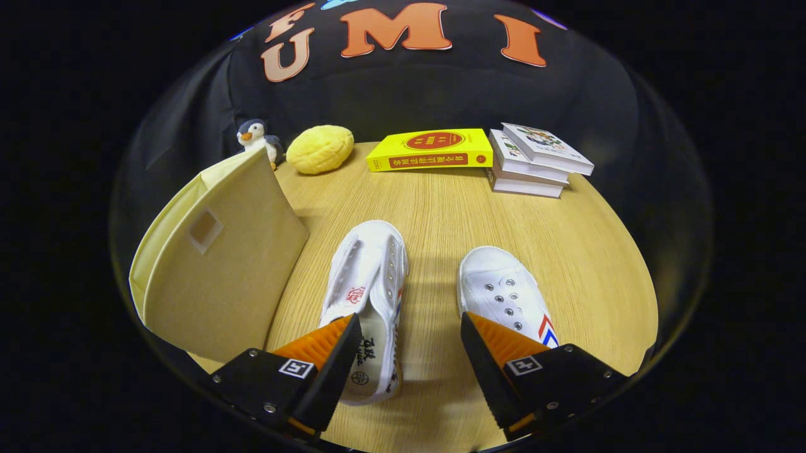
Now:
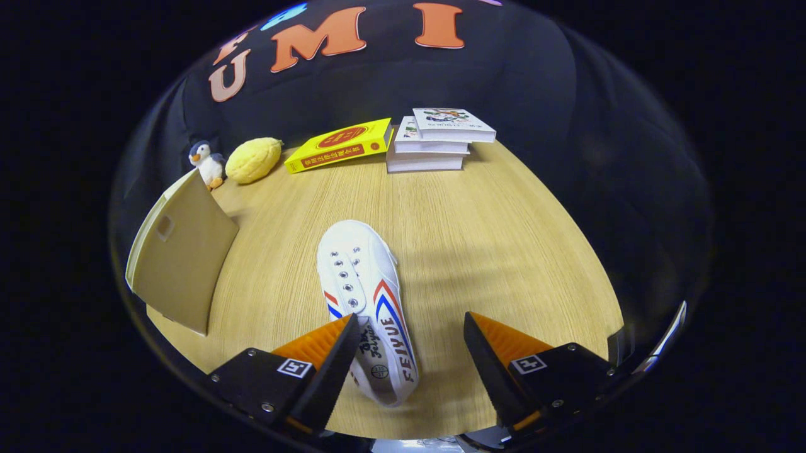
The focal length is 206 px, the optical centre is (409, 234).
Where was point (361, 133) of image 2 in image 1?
[460, 141]
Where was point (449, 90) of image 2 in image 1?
[532, 110]
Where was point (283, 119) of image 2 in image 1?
[351, 110]
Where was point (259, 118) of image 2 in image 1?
[321, 106]
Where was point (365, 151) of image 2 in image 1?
[469, 162]
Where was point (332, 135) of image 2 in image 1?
[418, 136]
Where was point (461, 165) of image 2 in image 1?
[559, 193]
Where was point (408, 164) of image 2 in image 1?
[513, 185]
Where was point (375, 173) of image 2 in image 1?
[477, 188]
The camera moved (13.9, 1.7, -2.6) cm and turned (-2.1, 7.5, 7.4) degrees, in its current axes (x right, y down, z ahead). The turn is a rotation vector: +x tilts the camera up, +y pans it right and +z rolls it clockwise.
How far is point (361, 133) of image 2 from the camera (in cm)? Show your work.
In image 1: (460, 141)
Lens distortion: too large to triangulate
Depth ~ 41.9 cm
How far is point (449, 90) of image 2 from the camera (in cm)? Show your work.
In image 1: (532, 110)
Lens distortion: too large to triangulate
Depth ~ 49.3 cm
